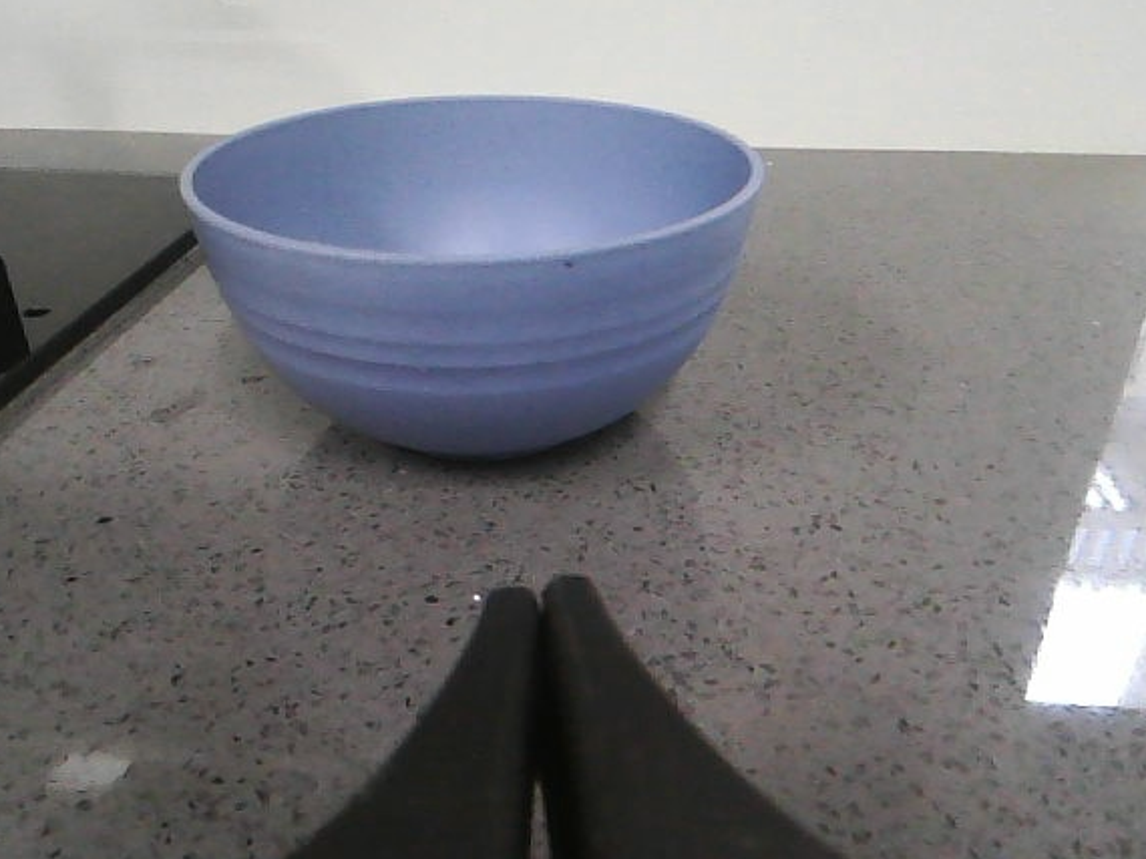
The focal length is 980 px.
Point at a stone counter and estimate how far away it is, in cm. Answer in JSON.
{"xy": [901, 530], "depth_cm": 24.0}
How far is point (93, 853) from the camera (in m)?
0.163
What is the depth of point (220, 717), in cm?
18.8
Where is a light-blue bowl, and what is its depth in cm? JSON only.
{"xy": [473, 270], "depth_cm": 19.6}
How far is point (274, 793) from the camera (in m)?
0.173
